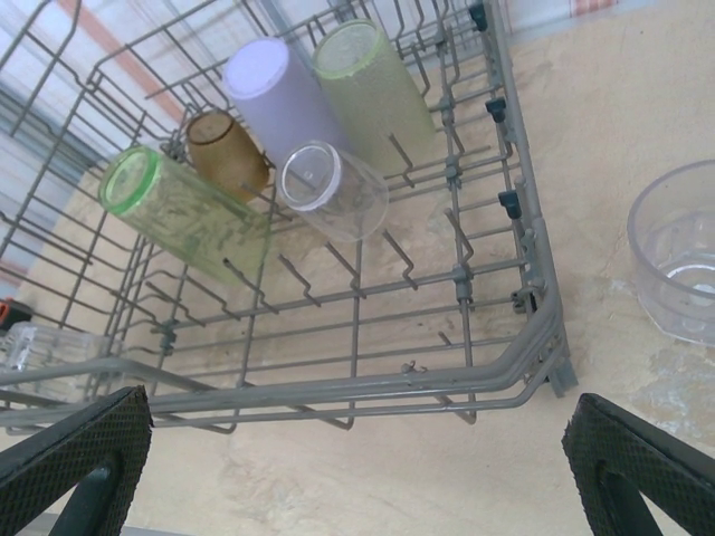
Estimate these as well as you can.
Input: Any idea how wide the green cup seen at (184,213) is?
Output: 6.7 cm
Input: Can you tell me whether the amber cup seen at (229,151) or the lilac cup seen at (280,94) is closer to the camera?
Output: the lilac cup
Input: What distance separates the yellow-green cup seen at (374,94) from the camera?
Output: 33.5 cm
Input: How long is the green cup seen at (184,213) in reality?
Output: 15.4 cm
